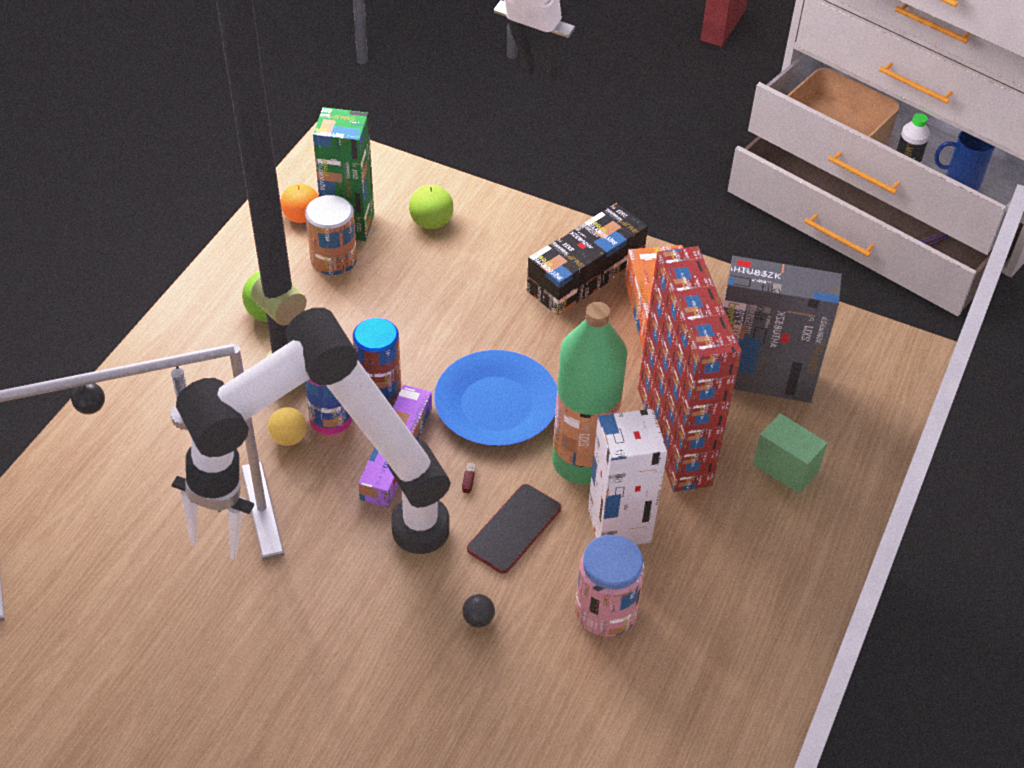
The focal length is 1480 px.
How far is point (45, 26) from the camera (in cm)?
379.6
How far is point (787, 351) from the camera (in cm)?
212.7
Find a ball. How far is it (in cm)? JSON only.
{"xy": [287, 426], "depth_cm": 208.2}
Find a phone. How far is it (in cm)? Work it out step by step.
Pixel: (514, 528)
Opposite edges: (497, 513), (532, 543)
Span in pixels = sqrt((532 - 497)^2 + (543 - 513)^2) = 46 px
Actual span ≈ 6.6 cm
Distance from the camera = focal length * actual span / span in pixels = 1480 * 6.6 / 46 = 212.3 cm
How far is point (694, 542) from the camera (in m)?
2.03
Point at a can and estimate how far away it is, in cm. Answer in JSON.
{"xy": [380, 354], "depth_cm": 208.9}
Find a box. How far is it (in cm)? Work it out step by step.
Pixel: (584, 258)
Opposite edges: (531, 294), (642, 222)
Span in pixels = sqrt((642 - 531)^2 + (294 - 222)^2) = 132 px
Actual span ≈ 20.9 cm
Distance from the camera = focal length * actual span / span in pixels = 1480 * 20.9 / 132 = 234.3 cm
